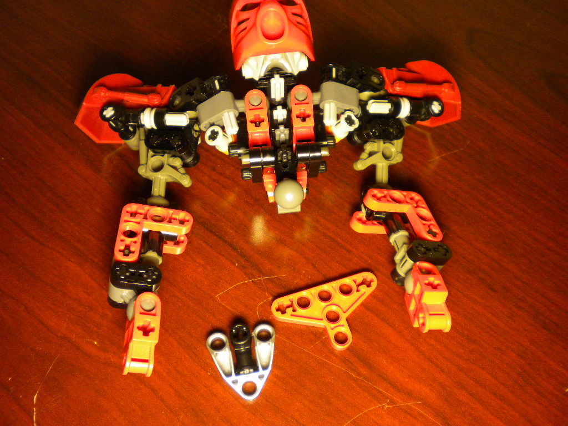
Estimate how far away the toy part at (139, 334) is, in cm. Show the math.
Opposite edges: (146, 292), (138, 373)
Physical size ≈ 2.7 cm
Apparent size = √((146 − 138)² + (373 − 292)²) = 81 px
Focal length ≈ 570 px
Depth = focal length × physical size / apparent size = 570 × 2.7 / 81 = 19.0 cm
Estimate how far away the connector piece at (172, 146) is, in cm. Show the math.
Opposite edges: (145, 134), (199, 159)
Physical size ≈ 2.2 cm
Apparent size = √((199 − 145)² + (159 − 134)²) = 60 px
Depth = focal length × physical size / apparent size = 570 × 2.2 / 60 = 20.9 cm
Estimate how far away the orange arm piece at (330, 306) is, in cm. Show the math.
Opposite edges: (271, 303), (351, 342)
Physical size ≈ 3.1 cm
Apparent size = √((351 − 271)² + (342 − 303)²) = 89 px
Depth = focal length × physical size / apparent size = 570 × 3.1 / 89 = 19.9 cm
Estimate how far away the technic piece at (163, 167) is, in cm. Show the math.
Opposite edges: (140, 128), (167, 205)
Physical size ≈ 3.0 cm
Apparent size = √((167 − 140)² + (205 − 128)²) = 82 px
Depth = focal length × physical size / apparent size = 570 × 3.0 / 82 = 20.9 cm
